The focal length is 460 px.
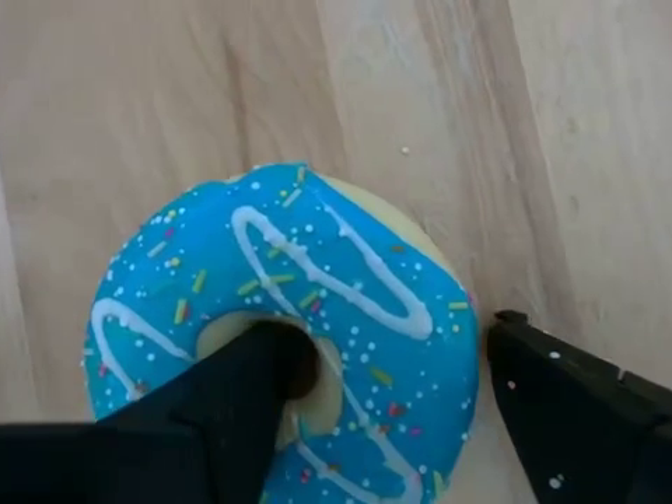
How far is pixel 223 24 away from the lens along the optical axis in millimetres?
102

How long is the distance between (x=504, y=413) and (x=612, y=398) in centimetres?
3.3

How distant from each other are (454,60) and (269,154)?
0.045 meters

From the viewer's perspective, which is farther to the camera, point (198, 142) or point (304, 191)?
point (198, 142)

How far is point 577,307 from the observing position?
0.316ft

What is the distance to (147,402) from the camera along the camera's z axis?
64mm

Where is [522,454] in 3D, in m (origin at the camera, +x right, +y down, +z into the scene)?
(0.037, 0.040, 0.088)

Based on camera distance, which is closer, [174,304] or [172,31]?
[174,304]

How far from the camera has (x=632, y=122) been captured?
0.095 m

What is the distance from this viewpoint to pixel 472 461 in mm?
99

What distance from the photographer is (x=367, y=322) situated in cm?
7.7

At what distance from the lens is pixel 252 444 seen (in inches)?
3.07

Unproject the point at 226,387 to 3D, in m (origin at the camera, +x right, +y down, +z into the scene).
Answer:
(-0.017, 0.021, 0.069)

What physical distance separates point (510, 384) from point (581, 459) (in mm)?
24

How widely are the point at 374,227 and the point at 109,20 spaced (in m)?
0.080

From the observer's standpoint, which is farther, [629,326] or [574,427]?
[629,326]

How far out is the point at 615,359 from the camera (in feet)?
0.314

